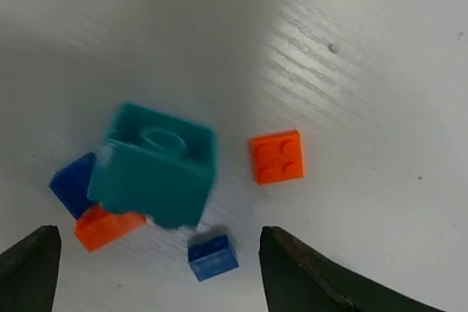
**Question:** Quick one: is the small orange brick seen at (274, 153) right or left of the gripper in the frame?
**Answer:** right

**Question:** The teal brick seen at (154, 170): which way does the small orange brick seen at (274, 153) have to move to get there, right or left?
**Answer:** left

